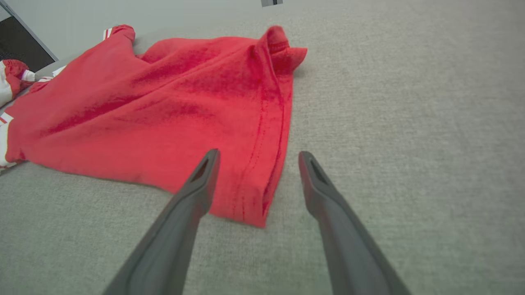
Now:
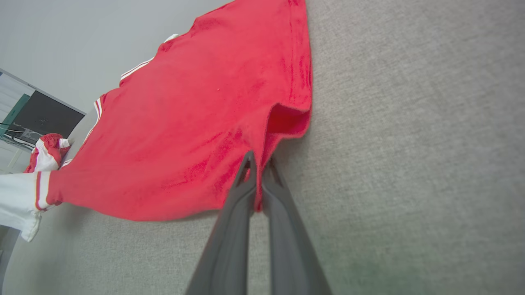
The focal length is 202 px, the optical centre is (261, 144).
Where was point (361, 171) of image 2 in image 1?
[384, 183]
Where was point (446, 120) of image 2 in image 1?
[465, 157]
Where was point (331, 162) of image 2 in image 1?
[354, 168]
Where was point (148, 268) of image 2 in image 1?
[101, 236]
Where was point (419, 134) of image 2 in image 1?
[441, 163]
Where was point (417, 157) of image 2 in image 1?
[437, 182]
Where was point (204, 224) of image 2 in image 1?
hidden
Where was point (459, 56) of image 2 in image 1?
[479, 110]
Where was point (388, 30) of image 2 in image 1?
[420, 72]
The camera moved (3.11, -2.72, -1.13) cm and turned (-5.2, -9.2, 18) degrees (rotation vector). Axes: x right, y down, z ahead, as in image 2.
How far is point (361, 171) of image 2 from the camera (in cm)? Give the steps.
In image 1: (384, 183)
Lens distortion: small
Corrected for the turn = (384, 183) rotated by (5.2, 9.2, -18) degrees = (437, 118)
Disparity in x = 437 - 361 = 76 px
Pixels from centre = 437 - 261 = 176 px
Depth = (focal length × move right - pixels from centre × move ahead) / disparity = (202 × 3.11 - 176 × (-1.13)) / 76 = (628.22 - (-198.88)) / 76 = 827.1 / 76 = 10.9 cm
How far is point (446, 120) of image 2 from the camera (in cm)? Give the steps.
In image 1: (465, 157)
Lens distortion: too large to triangulate
Depth ≈ 9.7 cm
